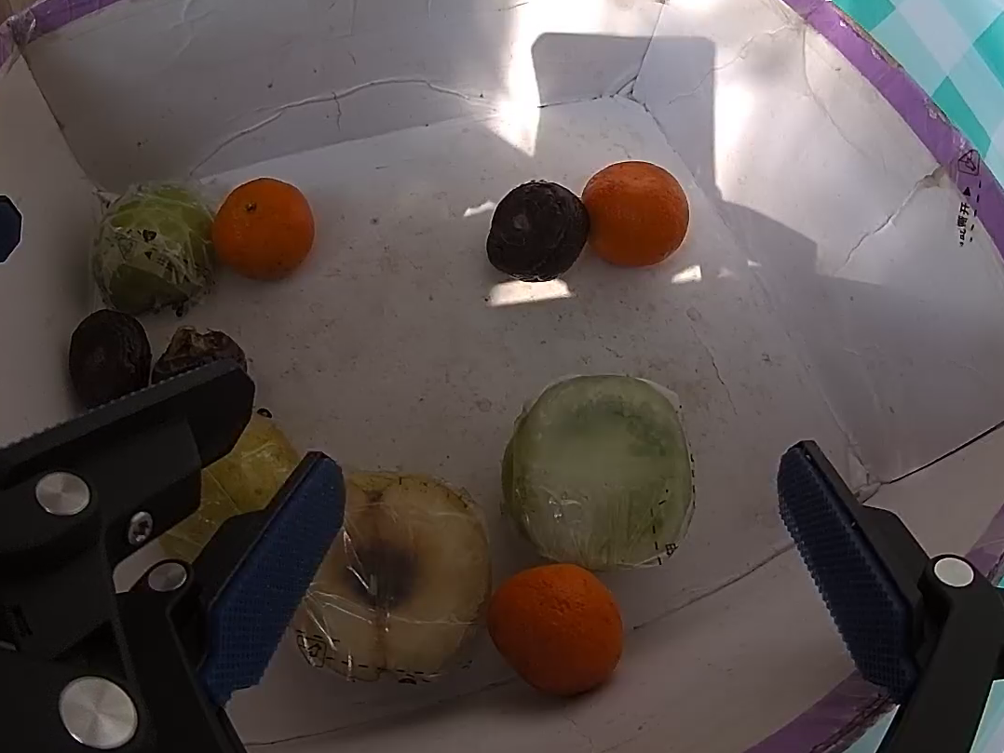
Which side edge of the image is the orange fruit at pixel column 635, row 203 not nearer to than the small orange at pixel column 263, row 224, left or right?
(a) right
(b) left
b
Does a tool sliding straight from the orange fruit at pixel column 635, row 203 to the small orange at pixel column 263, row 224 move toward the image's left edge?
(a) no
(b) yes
b
